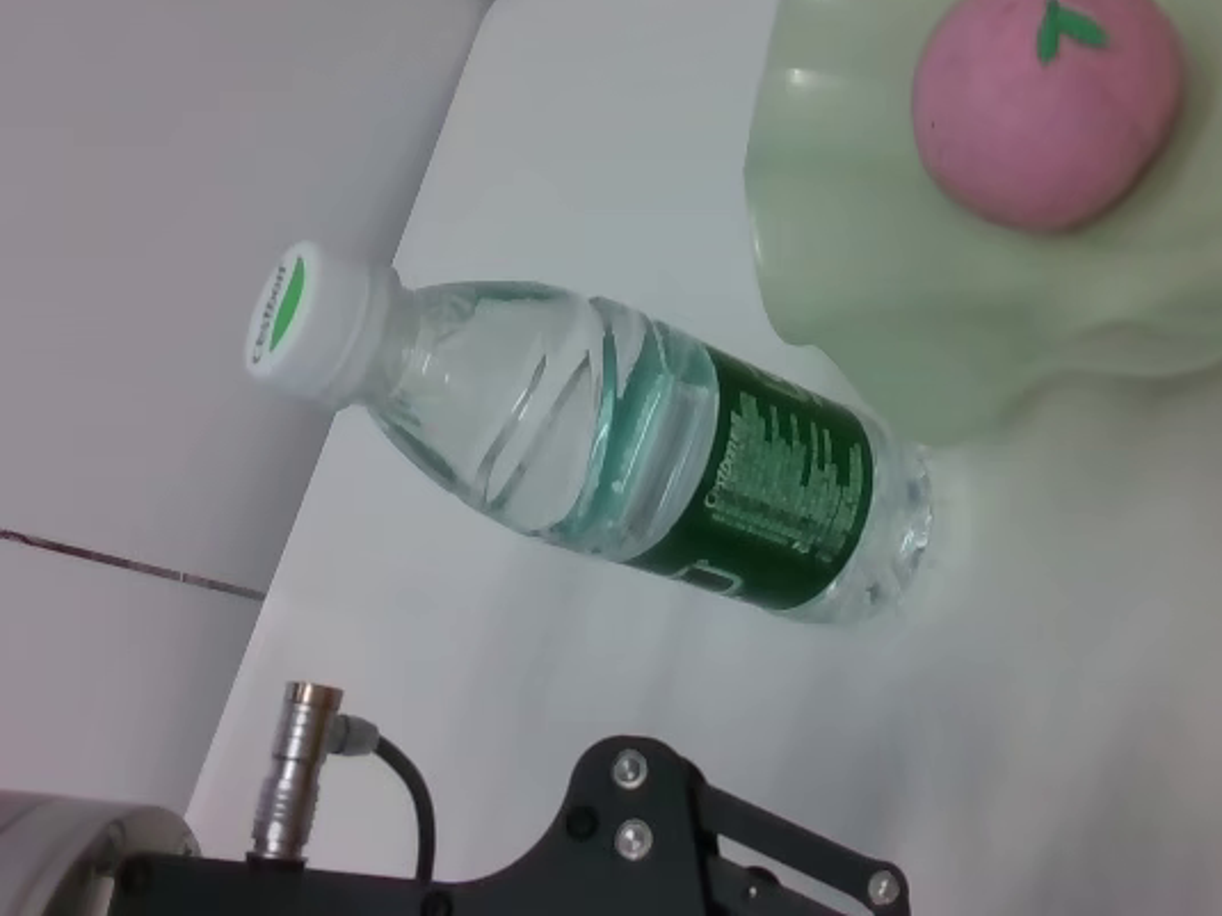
length the bottle please
Roughly is fine. -> approximately 7 in
Am I right that the bottle is wider than 3.8 in? Answer yes or no. -> no
What's the camera's distance to the green fruit plate? Roughly is fine. -> approximately 14 in
Guess how far the pink peach is from the lens. Roughly is fine. -> approximately 13 in
